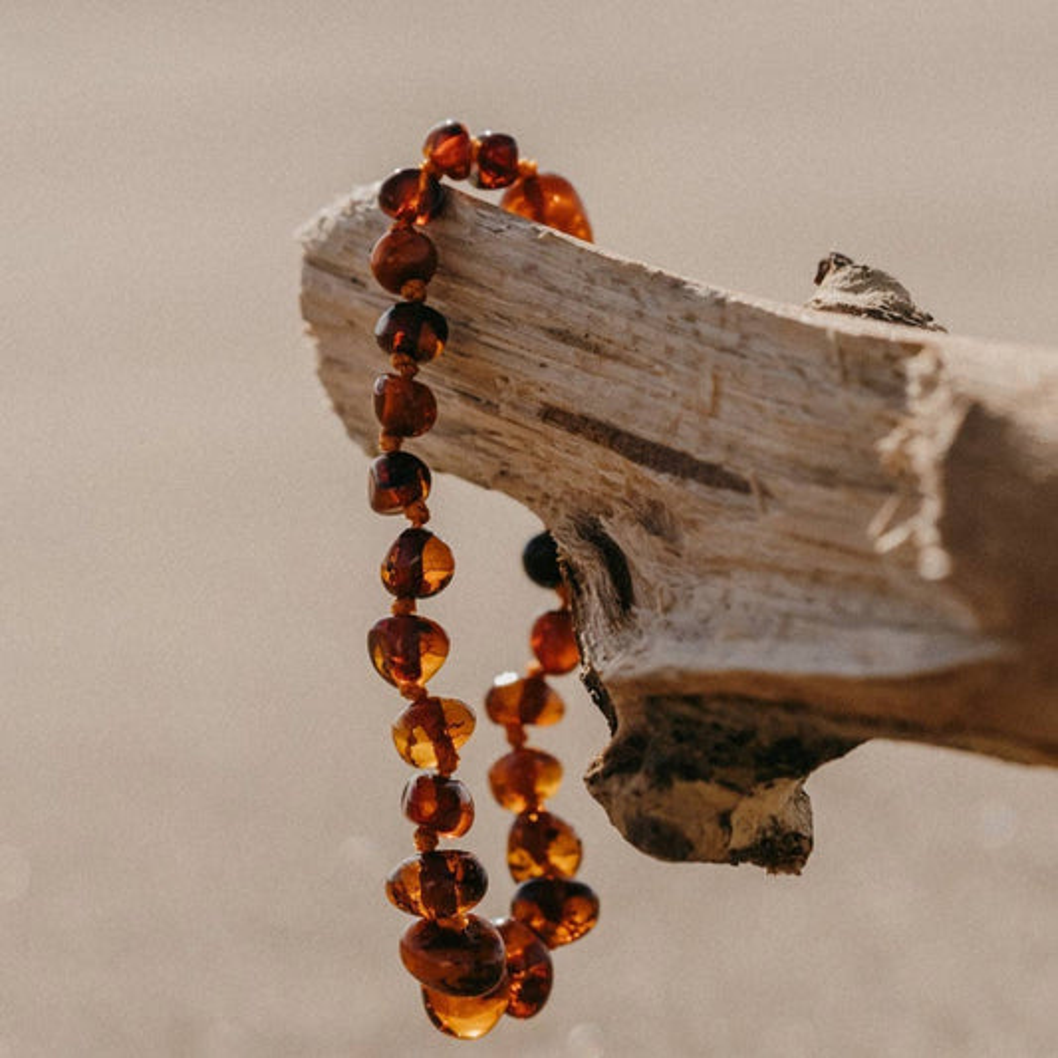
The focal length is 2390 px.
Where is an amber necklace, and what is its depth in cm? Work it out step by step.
Position in the image: (415, 646)
Endpoints: (431, 130), (487, 1027)
Size in the image = √((487 − 431)² + (1027 − 130)²) = 899 px
True size ≈ 8.8 cm
Depth = focal length × true size ÷ size in the image = 2390 × 8.8 ÷ 899 = 23.4 cm
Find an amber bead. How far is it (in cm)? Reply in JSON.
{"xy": [455, 955], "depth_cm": 23.2}
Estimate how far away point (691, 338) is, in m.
0.207
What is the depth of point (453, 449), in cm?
23.2
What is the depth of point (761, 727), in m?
0.199
